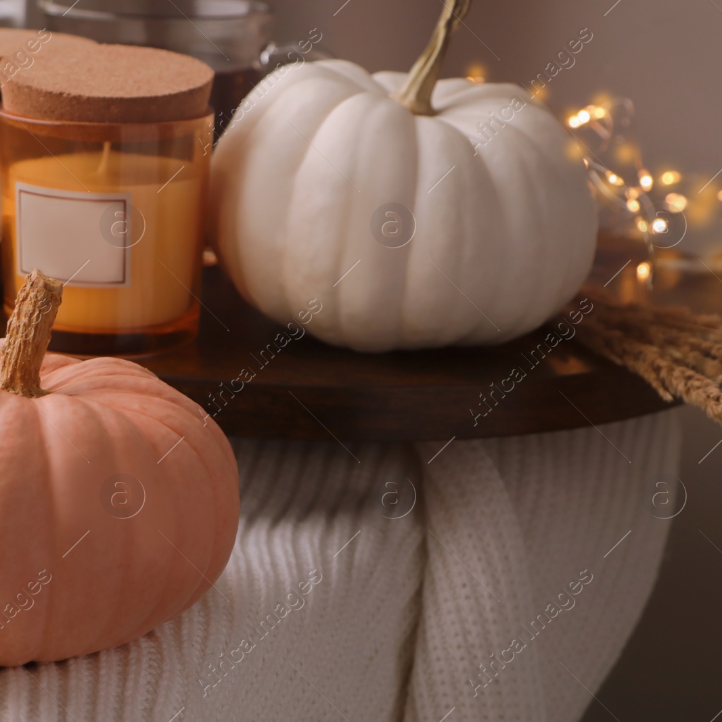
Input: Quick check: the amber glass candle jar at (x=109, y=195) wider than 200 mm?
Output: no
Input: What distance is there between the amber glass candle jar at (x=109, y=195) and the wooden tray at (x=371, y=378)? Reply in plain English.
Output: It comes to 120 mm.
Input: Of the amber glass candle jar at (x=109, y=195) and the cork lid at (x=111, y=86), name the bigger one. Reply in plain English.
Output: I'd go with the amber glass candle jar.
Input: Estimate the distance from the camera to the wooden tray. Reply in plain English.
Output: 546 mm or so.
